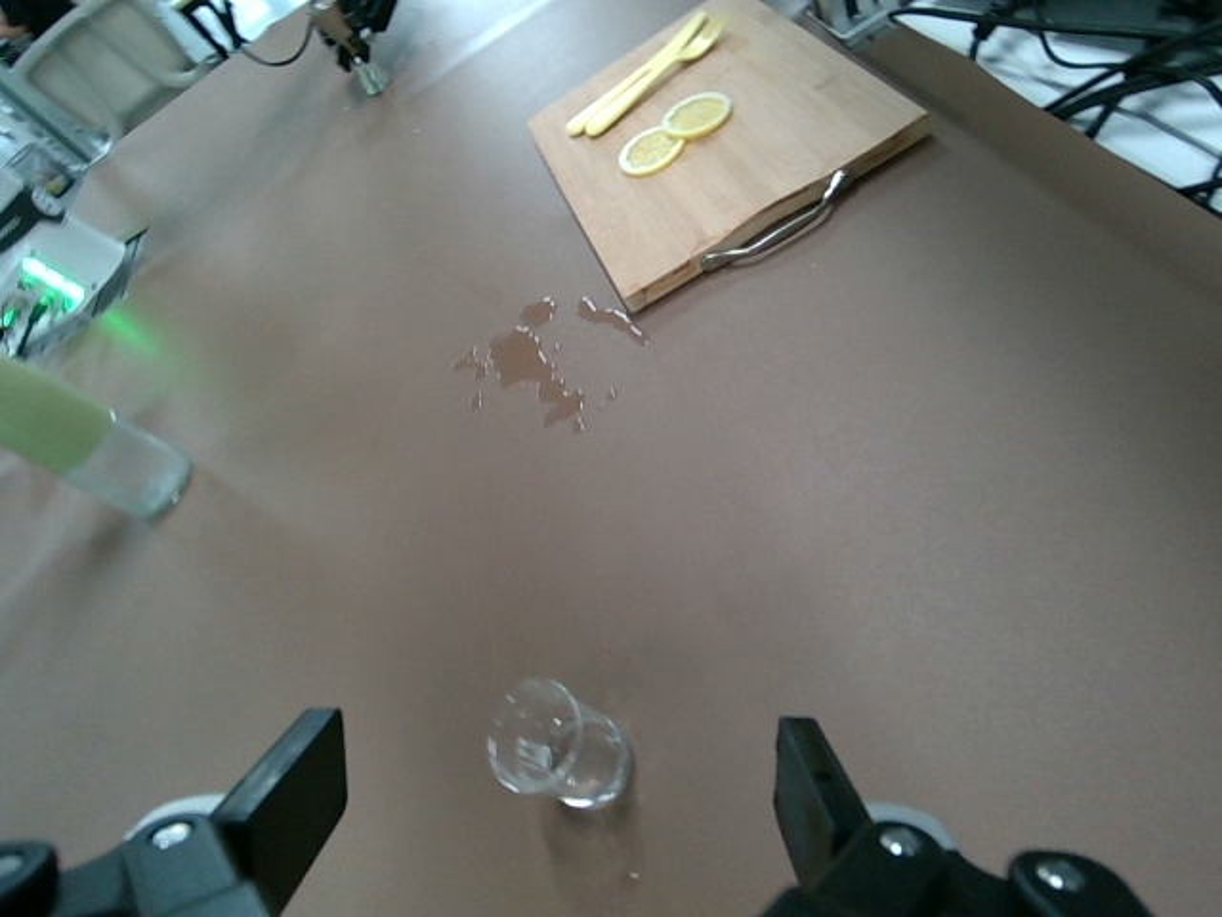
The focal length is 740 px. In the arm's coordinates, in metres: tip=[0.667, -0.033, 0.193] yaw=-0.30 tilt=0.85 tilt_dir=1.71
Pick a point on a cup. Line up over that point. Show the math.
Cup: at (558, 749)
Where the gripper would land: (794, 852)
Offset right in the picture ≈ -0.110 m
Offset up in the picture ≈ 0.054 m
Picture right, in the arm's axes = (cos(yaw), sin(yaw)) = (cos(-0.30), sin(-0.30)) = (0.955, -0.296)
Picture up, in the arm's axes = (-sin(yaw), cos(yaw)) = (0.296, 0.955)
Move = offset right · picture right + offset up · picture up = -0.110 · (0.955, -0.296) + 0.054 · (0.296, 0.955) = (-0.089, 0.084) m
Target = tip + move = (0.667, -0.033) + (-0.089, 0.084) = (0.578, 0.051) m
Length of the move = √((-0.089)² + 0.084²) = 0.122 m
Lined up before moving (within 0.02 m)? 0.122 ≥ 0.02, so no
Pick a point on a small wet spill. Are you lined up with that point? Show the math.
Small wet spill: at (516, 354)
Where the gripper would land: (794, 852)
Offset right in the picture ≈ -0.162 m
Offset up in the picture ≈ 0.359 m
Picture right, in the arm's axes = (cos(yaw), sin(yaw)) = (cos(-0.30), sin(-0.30)) = (0.955, -0.296)
Picture up, in the arm's axes = (-sin(yaw), cos(yaw)) = (0.296, 0.955)
Move = offset right · picture right + offset up · picture up = -0.162 · (0.955, -0.296) + 0.359 · (0.296, 0.955) = (-0.048, 0.391) m
Target = tip + move = (0.667, -0.033) + (-0.048, 0.391) = (0.619, 0.358) m
Length of the move = √((-0.048)² + 0.391²) = 0.394 m
Lined up (within 0.02 m)? 0.394 ≥ 0.02, so no
